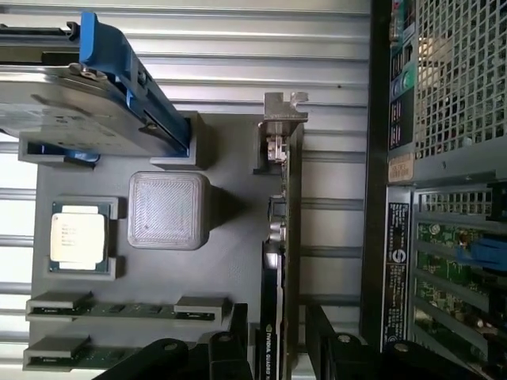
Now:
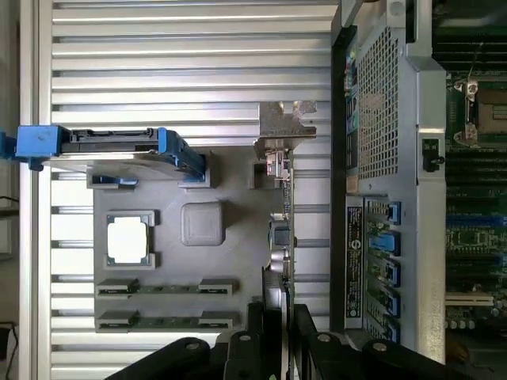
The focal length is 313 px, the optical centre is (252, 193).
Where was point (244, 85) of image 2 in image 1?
[250, 34]
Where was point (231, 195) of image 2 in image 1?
[227, 181]
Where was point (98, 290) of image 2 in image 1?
[31, 307]
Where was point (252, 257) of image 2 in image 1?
[249, 269]
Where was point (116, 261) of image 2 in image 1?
[62, 267]
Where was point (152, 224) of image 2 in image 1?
[114, 216]
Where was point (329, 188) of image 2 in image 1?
[362, 176]
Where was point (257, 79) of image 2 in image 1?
[269, 28]
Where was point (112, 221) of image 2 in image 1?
[59, 210]
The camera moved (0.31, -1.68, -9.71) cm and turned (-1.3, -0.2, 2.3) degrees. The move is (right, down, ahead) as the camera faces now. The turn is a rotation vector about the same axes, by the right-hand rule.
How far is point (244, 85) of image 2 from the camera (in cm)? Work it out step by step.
In image 1: (250, 34)
Lens distortion: small
Corrected for the turn = (250, 34) rotated by (1.3, 0.2, -2.3) degrees = (244, 25)
Parallax in y = 25 - 85 = -60 px
Pixels from centre = 25 - 193 = -168 px
Depth = (focal length × move down - pixels from centre × move ahead) / parallax = (313 × (-1.68) - (-168) × (-9.71)) / (-60) = (-525.84 - 1631.28) / (-60) = -2157.12 / (-60) = 36.0 cm
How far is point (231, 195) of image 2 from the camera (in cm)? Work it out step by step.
In image 1: (227, 181)
Lens distortion: small
Corrected for the turn = (227, 181) rotated by (1.3, 0.2, -2.3) degrees = (227, 175)
Parallax in y = 175 - 195 = -20 px
Pixels from centre = 175 - 193 = -18 px
Depth = (focal length × move down - pixels from centre × move ahead) / parallax = (313 × (-1.68) - (-18) × (-9.71)) / (-20) = (-525.84 - 174.78) / (-20) = -700.62 / (-20) = 35.0 cm
